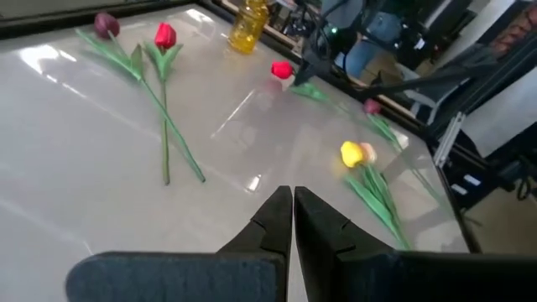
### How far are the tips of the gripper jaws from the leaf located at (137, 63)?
~374 millimeters

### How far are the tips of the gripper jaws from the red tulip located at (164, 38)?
~436 millimeters

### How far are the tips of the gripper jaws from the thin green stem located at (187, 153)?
~242 millimeters

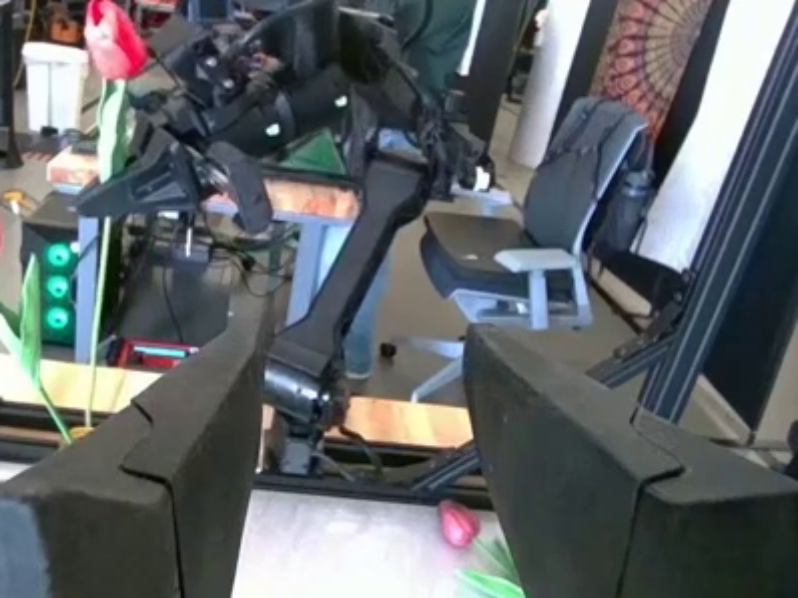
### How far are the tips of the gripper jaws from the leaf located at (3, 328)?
~396 millimeters

